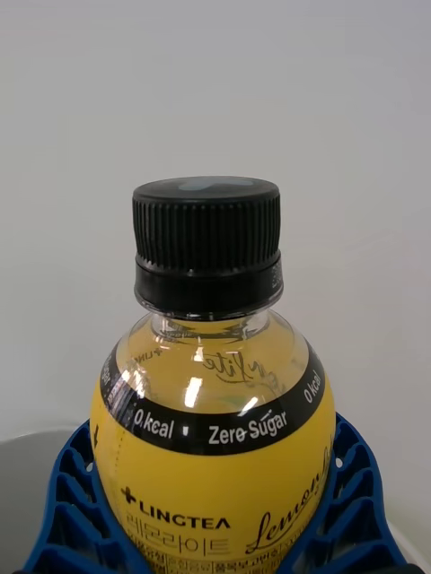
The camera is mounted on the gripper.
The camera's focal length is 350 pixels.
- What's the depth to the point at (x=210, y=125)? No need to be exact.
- About 24 cm
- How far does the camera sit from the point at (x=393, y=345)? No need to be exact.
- About 24 cm
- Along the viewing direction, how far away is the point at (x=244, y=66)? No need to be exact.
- About 23 cm
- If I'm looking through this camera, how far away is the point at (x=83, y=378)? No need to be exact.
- About 34 cm
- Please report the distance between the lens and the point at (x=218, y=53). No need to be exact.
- About 23 cm
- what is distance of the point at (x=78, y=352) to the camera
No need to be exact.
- About 33 cm
